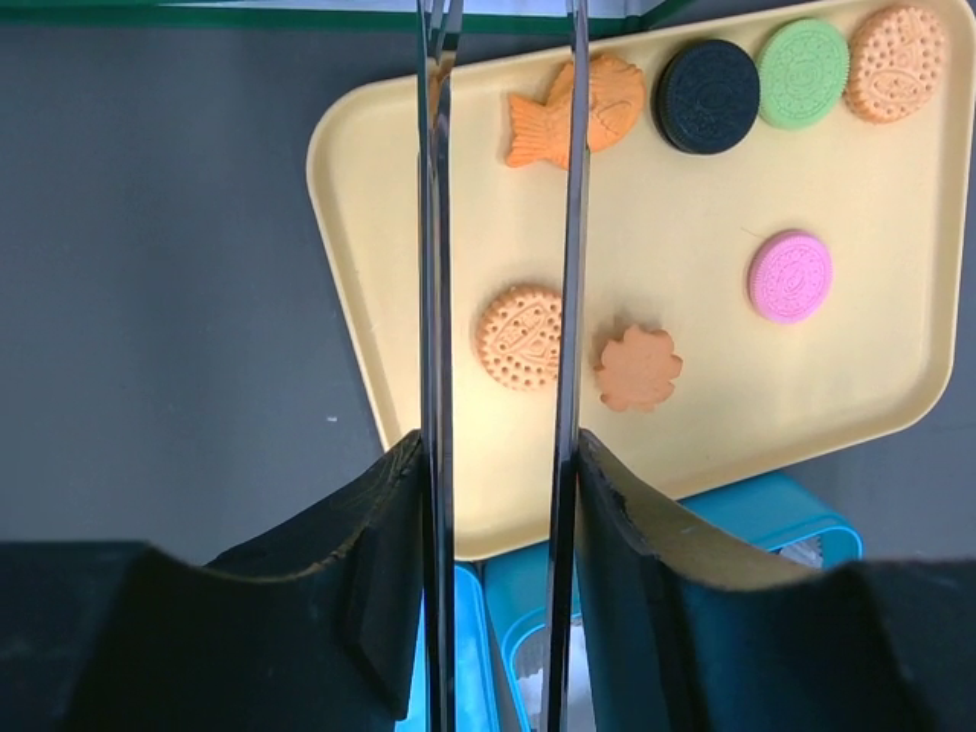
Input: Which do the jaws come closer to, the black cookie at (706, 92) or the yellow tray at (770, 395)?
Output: The black cookie is nearest.
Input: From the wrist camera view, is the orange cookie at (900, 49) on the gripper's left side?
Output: no
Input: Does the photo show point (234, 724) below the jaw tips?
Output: Yes.
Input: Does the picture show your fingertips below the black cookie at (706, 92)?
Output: Yes.
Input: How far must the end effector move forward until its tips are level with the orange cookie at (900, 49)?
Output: 7.7 inches along the approach axis.
